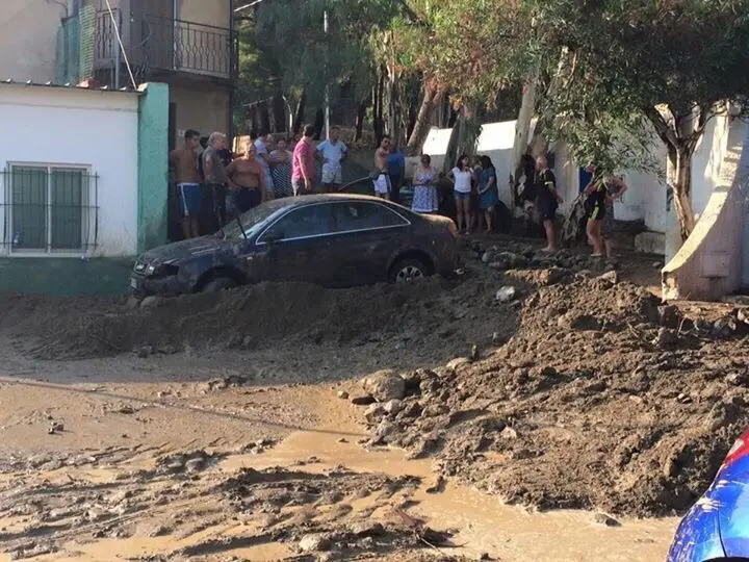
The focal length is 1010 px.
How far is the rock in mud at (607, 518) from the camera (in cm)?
649.2
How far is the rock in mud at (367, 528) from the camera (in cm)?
607.0
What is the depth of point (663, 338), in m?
9.930
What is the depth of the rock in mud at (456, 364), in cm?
1039.1
